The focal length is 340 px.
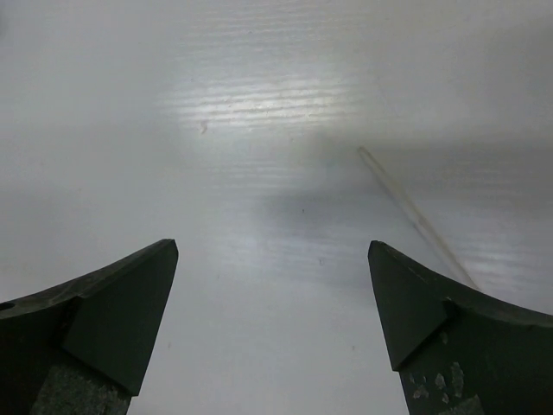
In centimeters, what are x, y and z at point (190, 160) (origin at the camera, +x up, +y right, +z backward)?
(2.7, -5.7, -20.6)

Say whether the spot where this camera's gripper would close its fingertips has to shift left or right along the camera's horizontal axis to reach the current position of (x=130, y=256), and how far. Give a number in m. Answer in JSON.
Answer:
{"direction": "left", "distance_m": 0.048}

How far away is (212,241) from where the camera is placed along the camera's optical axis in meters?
0.220

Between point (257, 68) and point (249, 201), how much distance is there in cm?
7.4

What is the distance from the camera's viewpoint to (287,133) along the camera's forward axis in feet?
0.604

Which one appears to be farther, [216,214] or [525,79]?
[216,214]

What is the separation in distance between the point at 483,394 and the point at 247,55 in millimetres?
171

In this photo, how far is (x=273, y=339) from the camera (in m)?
0.229

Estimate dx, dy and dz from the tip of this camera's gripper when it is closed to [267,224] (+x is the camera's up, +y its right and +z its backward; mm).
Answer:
(8, -4, -55)

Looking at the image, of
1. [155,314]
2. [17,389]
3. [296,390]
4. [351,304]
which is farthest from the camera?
[296,390]

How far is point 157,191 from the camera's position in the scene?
0.221 metres

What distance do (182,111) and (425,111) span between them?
0.133m

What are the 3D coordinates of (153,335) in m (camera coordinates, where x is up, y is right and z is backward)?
(-0.049, -0.049, -0.125)

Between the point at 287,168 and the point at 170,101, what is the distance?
8.0 centimetres

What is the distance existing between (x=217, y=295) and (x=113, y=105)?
0.140 metres

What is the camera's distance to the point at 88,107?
0.713 feet

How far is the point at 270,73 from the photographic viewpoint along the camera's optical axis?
6.96 inches

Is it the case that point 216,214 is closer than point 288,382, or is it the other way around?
point 216,214

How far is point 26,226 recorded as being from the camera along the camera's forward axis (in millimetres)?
269

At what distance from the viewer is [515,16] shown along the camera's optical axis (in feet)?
0.461

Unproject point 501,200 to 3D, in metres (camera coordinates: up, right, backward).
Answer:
(0.002, 0.105, -0.163)

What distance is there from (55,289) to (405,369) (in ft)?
0.343

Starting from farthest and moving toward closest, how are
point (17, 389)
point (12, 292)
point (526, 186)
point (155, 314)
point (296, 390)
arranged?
point (12, 292)
point (296, 390)
point (526, 186)
point (155, 314)
point (17, 389)

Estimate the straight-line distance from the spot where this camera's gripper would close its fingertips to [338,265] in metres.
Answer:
0.064

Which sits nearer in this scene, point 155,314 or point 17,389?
point 17,389

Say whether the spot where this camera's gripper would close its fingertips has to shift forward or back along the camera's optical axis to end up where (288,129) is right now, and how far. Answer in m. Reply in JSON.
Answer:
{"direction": "forward", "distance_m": 0.034}

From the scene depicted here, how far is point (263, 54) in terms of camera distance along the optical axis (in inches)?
6.90
